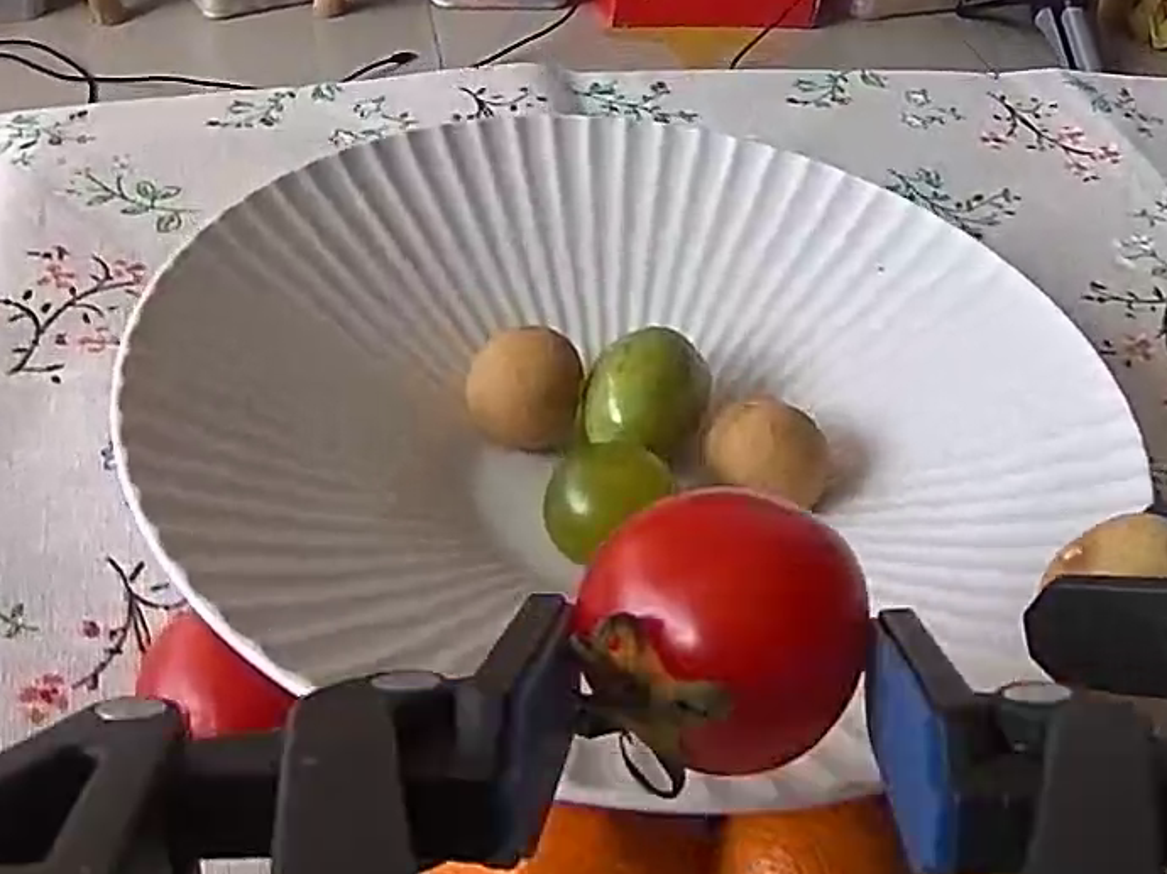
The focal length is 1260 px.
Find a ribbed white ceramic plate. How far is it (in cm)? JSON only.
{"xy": [354, 269], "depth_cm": 28.4}
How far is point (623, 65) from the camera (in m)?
1.19
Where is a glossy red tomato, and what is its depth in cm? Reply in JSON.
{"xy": [721, 628], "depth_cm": 14.1}
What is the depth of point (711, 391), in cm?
28.2
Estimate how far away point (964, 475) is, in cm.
27.0
